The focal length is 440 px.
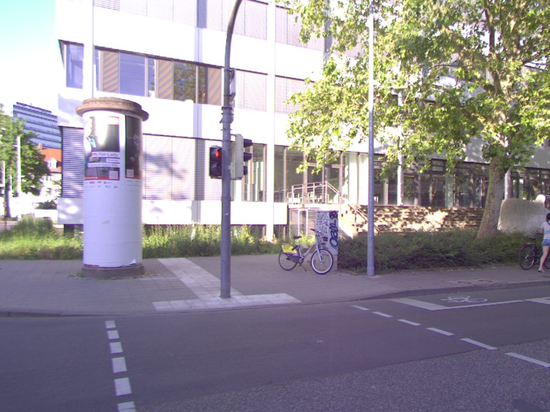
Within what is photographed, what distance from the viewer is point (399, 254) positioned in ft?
38.0

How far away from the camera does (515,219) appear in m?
15.5

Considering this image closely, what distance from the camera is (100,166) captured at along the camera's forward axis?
1051 centimetres

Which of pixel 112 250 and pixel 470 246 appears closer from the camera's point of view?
pixel 112 250

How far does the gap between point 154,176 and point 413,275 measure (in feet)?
48.3

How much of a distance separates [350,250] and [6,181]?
80.8 m

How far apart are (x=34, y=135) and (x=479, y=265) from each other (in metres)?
82.4

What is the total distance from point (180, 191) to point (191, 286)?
13.3 metres

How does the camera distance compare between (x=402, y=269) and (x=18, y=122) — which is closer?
(x=402, y=269)

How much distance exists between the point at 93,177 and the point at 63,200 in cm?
1088

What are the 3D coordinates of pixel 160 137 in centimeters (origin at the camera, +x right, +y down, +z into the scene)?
(-561, -324, 2195)

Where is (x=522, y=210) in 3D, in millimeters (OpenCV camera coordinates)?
(8945, 166, 15322)

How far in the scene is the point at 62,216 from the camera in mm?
20070

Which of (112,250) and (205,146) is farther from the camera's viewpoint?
(205,146)

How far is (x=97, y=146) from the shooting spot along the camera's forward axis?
34.6 ft

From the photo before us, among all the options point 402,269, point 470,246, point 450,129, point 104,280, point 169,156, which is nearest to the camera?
point 104,280

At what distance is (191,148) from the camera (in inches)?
887

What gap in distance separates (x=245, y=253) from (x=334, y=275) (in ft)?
17.8

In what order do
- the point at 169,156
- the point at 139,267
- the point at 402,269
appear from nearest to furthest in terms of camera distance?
the point at 139,267 → the point at 402,269 → the point at 169,156

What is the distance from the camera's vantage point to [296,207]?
2459cm

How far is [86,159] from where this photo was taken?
10.6m

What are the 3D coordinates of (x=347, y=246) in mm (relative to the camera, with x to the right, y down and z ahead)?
(2035, 1089, 12140)

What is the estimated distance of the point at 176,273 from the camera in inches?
439
